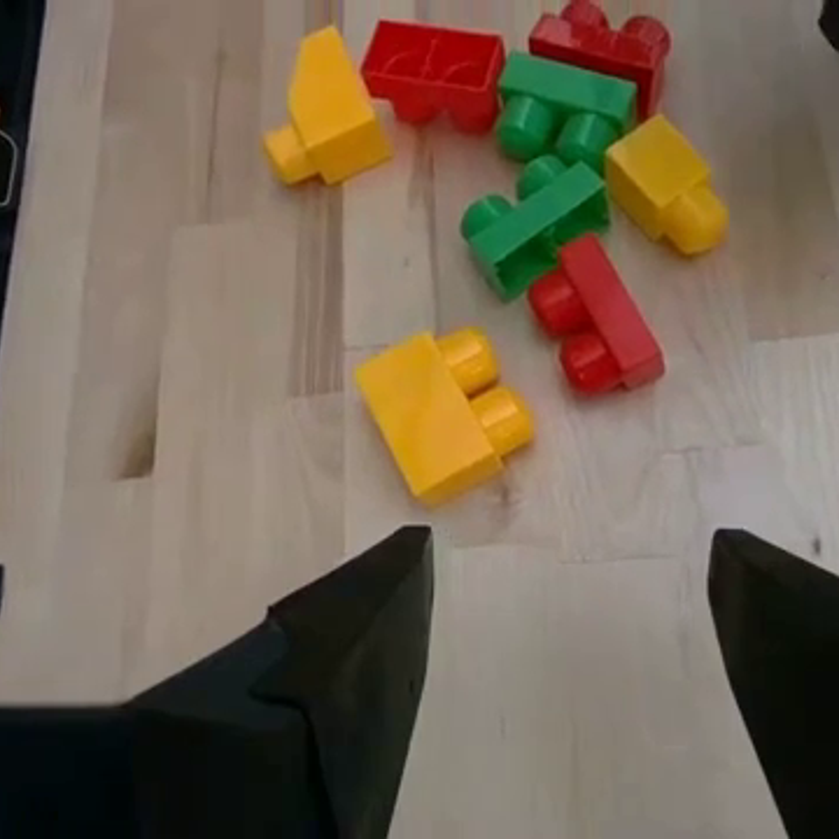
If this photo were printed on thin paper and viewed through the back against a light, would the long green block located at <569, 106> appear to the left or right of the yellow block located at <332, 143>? Left.
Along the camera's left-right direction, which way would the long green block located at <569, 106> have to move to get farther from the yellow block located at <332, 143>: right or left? Right.
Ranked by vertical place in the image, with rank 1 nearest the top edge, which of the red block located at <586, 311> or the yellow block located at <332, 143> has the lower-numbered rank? The yellow block.
